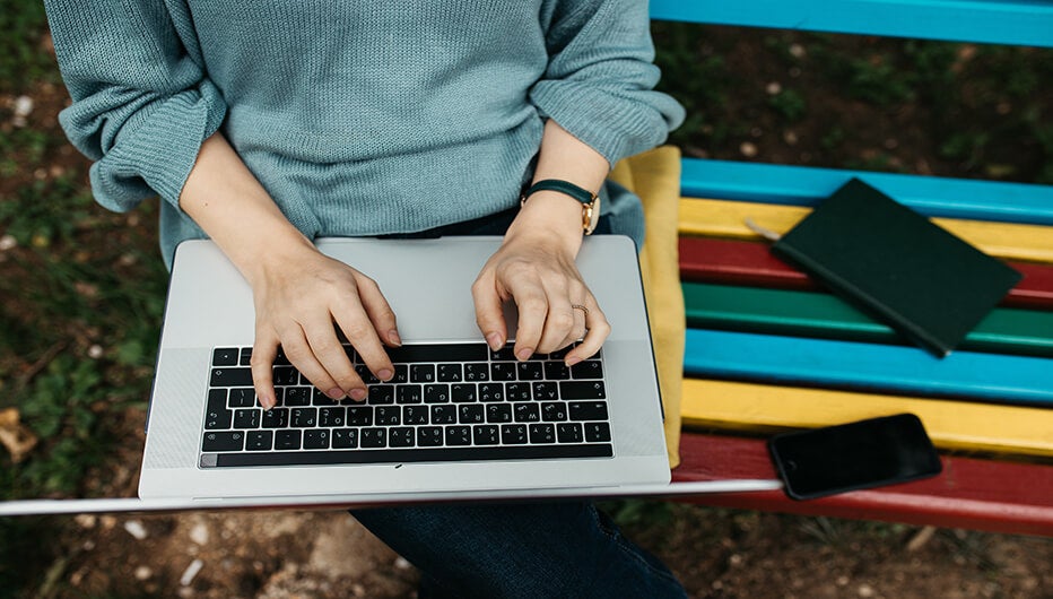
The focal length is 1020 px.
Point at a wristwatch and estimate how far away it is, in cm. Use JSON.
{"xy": [574, 193], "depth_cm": 77.8}
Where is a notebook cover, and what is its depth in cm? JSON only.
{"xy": [898, 267], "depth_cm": 89.0}
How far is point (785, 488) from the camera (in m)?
0.809
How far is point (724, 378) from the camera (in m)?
0.886
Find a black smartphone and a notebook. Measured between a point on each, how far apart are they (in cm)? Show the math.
Black smartphone: at (854, 457), depth ≈ 81.1 cm
Notebook: at (415, 411), depth ≈ 71.8 cm
Gap in the image plane ≈ 34.1 cm
Depth gap = 81.1 - 71.8 = 9.3 cm
Total distance = √(gap in the image plane² + depth gap²) = √(34.1² + 9.3²) = 35.3 cm
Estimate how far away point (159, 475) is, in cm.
69.2
